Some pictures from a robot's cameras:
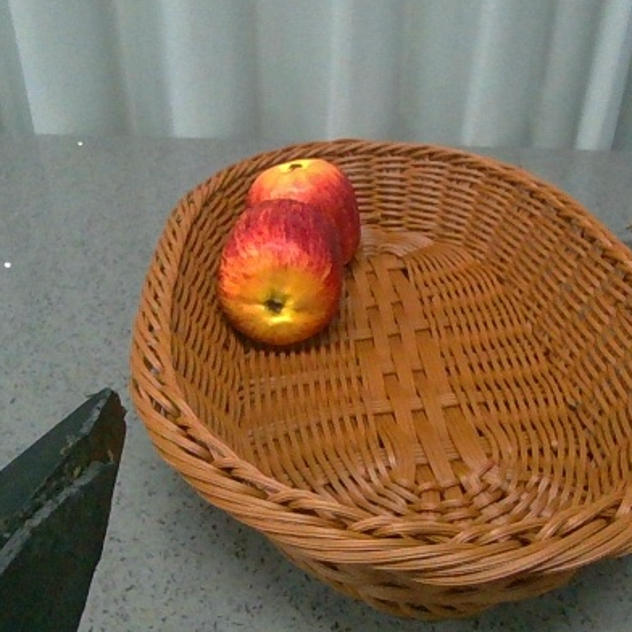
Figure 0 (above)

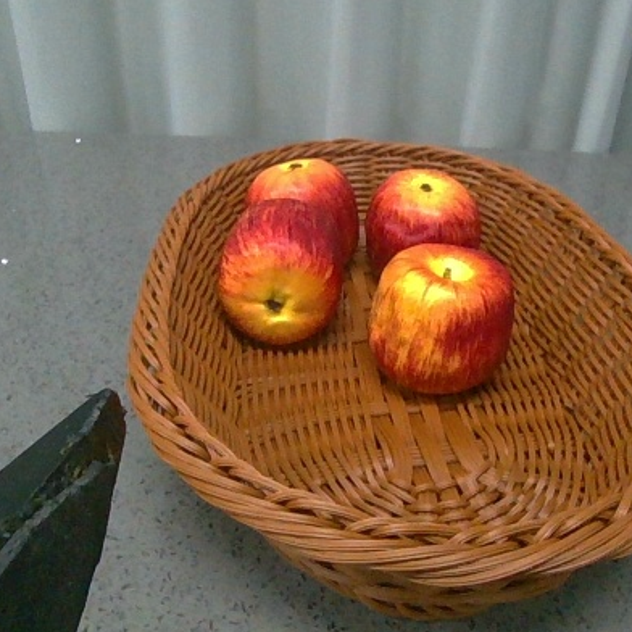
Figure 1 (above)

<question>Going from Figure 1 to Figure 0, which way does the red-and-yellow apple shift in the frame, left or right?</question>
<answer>Left.</answer>
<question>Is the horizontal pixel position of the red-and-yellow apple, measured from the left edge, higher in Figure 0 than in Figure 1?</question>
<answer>No.</answer>
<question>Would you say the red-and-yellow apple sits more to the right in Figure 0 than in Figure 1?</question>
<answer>No.</answer>
